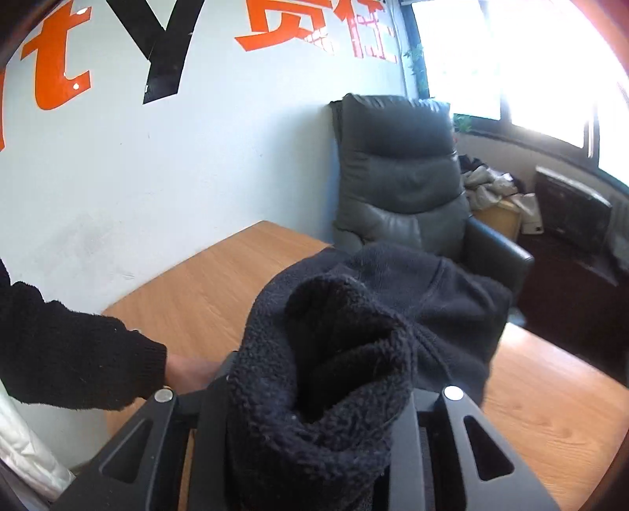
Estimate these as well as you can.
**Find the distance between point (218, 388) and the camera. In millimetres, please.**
Looks like 72 millimetres.

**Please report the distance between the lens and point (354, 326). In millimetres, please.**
That's 79 millimetres.

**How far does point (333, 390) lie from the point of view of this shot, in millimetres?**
It's about 78 millimetres away.

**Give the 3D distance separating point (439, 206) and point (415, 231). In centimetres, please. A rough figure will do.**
Roughly 19 centimetres in a straight line.

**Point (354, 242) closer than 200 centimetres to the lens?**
yes

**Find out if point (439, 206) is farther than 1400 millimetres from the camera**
no

